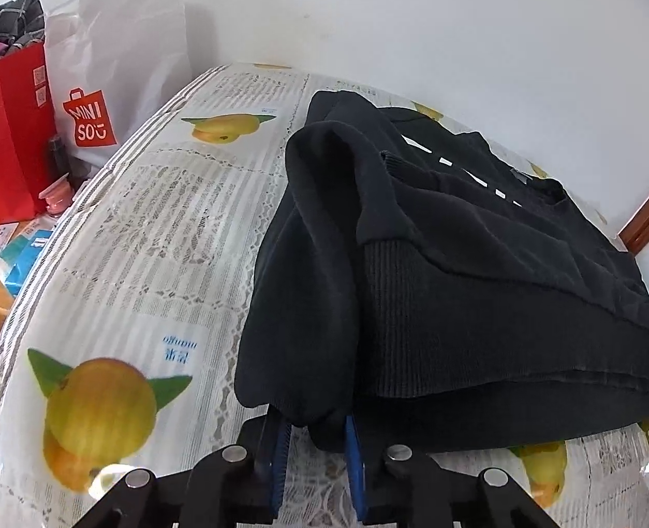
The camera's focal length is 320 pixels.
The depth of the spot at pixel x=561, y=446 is 13.3 centimeters.
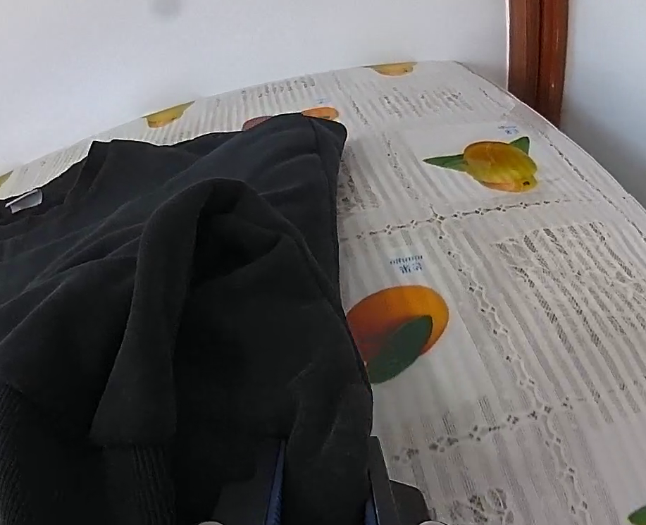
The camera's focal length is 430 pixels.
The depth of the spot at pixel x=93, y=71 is 40.4 centimeters.
